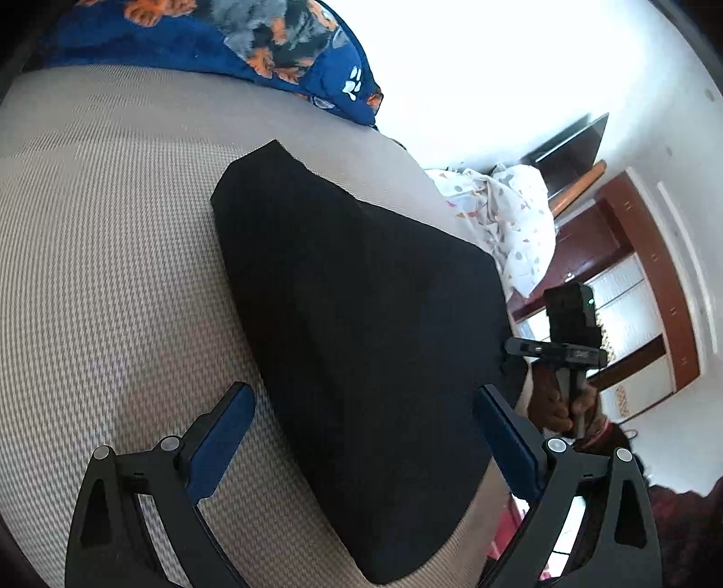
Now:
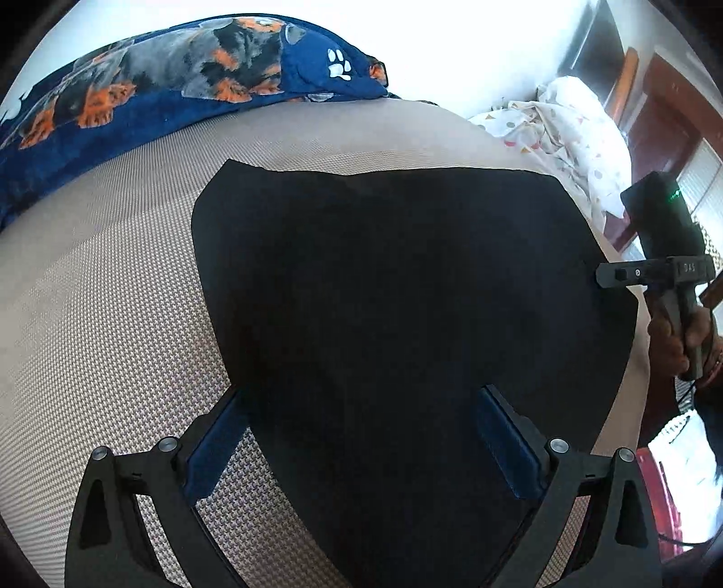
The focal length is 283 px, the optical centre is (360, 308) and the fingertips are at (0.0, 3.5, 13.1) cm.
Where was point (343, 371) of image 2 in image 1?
[342, 372]
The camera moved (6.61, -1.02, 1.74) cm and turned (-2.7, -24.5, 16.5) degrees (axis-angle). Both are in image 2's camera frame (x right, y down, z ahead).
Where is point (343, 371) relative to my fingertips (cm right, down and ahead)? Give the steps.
Match in image 1: (342, 372)
Lens distortion: small
With the camera's turn undone = (342, 372) rotated by (2.7, 24.5, -16.5) degrees = (485, 347)
Shift in x = 485 − 343 = 142 px
Pixels from centre = 485 − 360 = 125 px
Depth = (focal length × move right − pixels from centre × move ahead) ÷ shift = (283 × 6.61 − 125 × 1.74) ÷ 142 = (1870.63 − 217.5) ÷ 142 = 1653.13 ÷ 142 = 11.6 cm
Right of the camera = (x − centre x) × depth ÷ focal length = (343 − 360) × 11.6 ÷ 283 = -0.7 cm
Down from the camera = (y − centre y) × depth ÷ focal length = (371 − 308) × 11.6 ÷ 283 = 2.6 cm
Offset = (right, down, depth) − fingertips = (-0.7, 2.6, 11.6) − (0.0, 3.5, 13.1) = (-0.7, -0.9, -1.5) cm
Would the fingertips close on that exact spot? maybe
